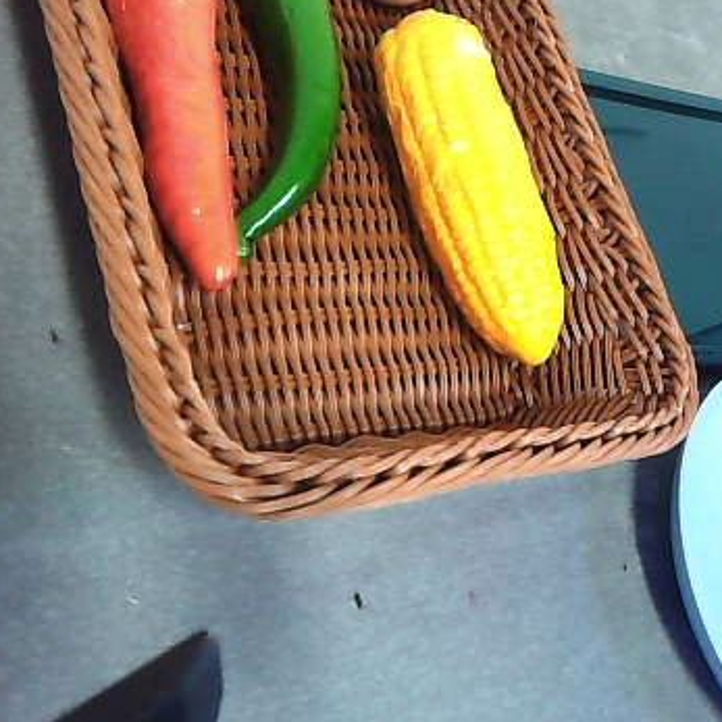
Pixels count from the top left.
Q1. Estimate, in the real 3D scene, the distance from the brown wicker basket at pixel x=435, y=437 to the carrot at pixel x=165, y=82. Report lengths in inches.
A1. ~6 in

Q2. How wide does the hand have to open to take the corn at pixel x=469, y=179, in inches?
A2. ~2 in

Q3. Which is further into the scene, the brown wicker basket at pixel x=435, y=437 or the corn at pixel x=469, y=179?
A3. the corn

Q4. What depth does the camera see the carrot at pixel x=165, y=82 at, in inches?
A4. ~12 in

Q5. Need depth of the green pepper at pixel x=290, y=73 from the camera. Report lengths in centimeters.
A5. ~34 cm

